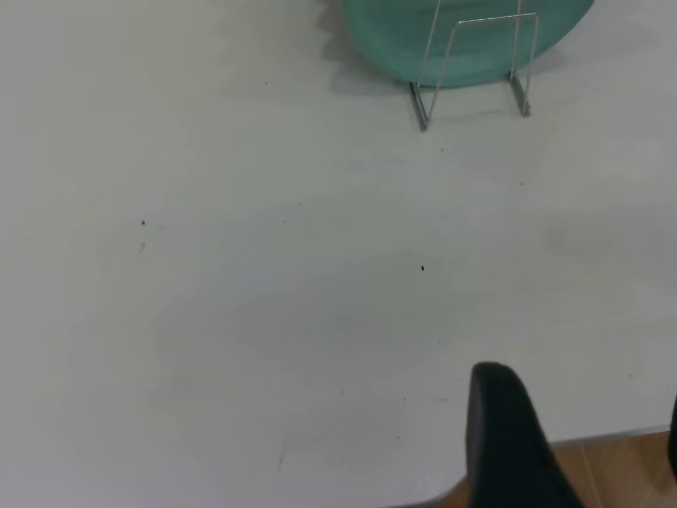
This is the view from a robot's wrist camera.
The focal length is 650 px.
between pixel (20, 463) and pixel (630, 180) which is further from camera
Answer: pixel (630, 180)
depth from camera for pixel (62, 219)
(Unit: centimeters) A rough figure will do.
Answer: 50 cm
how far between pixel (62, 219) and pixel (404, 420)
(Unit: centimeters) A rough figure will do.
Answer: 30 cm
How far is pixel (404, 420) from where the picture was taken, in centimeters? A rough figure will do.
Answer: 42 cm
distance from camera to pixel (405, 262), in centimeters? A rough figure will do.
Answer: 47 cm
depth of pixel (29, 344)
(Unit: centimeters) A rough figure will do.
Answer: 46 cm
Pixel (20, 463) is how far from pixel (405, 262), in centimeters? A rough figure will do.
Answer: 29 cm
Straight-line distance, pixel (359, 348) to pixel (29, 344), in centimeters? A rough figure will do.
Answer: 23 cm
